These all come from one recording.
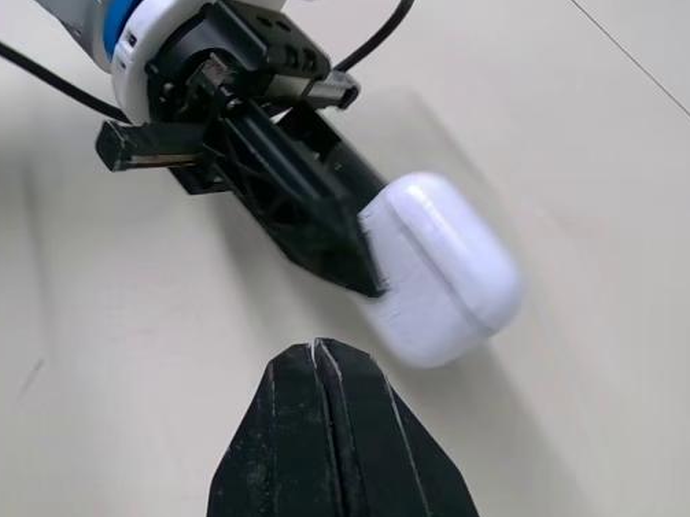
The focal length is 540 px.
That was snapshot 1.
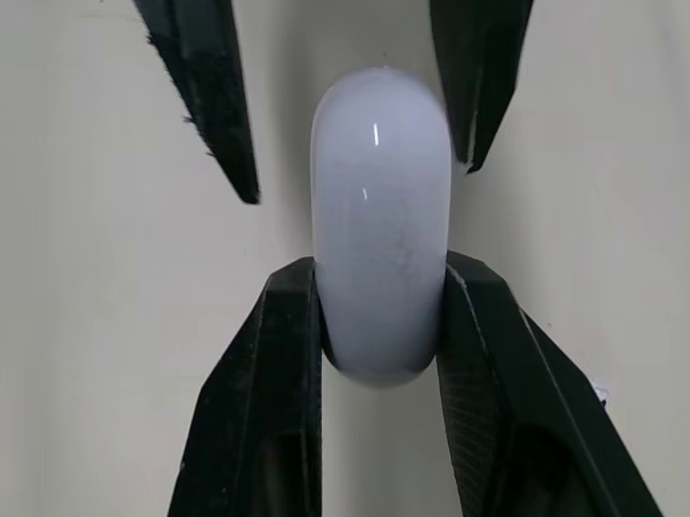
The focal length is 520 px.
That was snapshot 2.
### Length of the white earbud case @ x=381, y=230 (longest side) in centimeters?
5.0 centimeters

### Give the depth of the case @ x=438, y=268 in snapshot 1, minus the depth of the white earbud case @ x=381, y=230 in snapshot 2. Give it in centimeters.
6.3 centimeters

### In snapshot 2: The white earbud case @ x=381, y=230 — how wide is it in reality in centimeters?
2.0 centimeters

